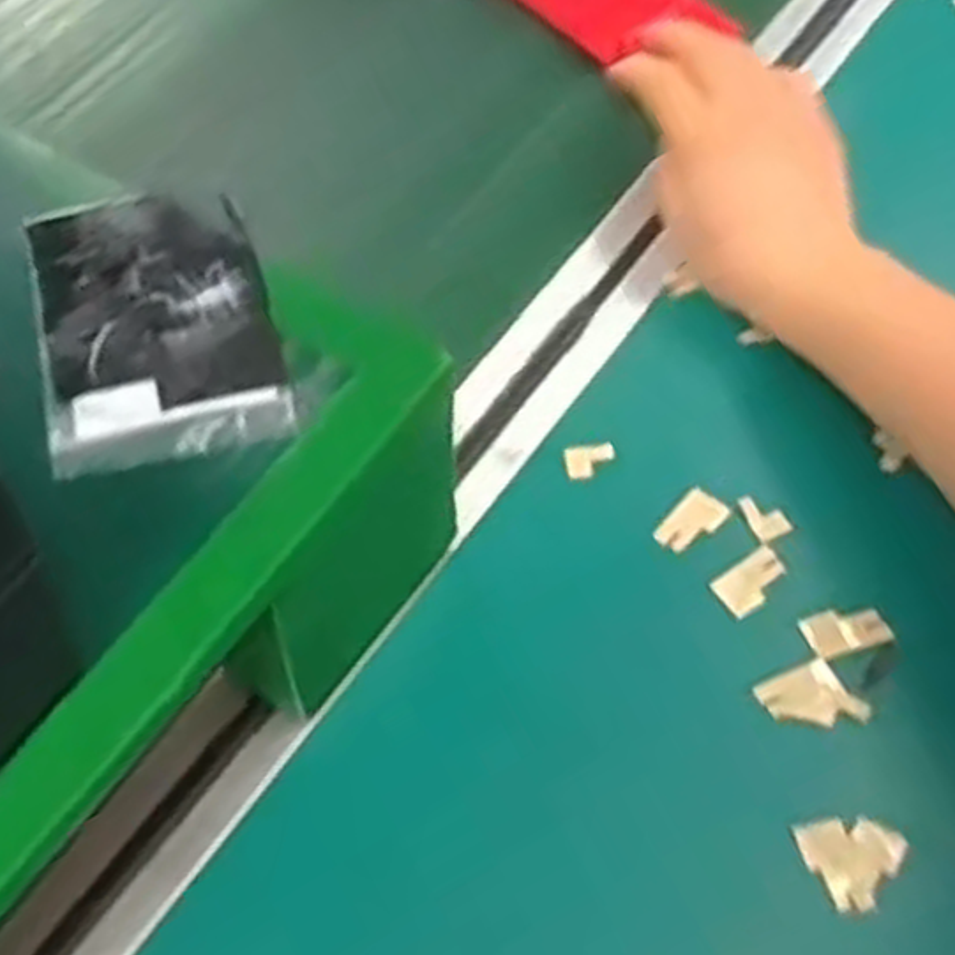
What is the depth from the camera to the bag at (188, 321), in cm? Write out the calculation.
Edges: (48, 435), (316, 390)
Real size across the line of sight ≈ 8.5 cm
Size in the image = √((316 − 48)² + (435 − 390)²) = 272 px
Focal length ≈ 1330 px
Depth = focal length × real size ÷ size in the image = 1330 × 8.5 ÷ 272 = 41.6 cm
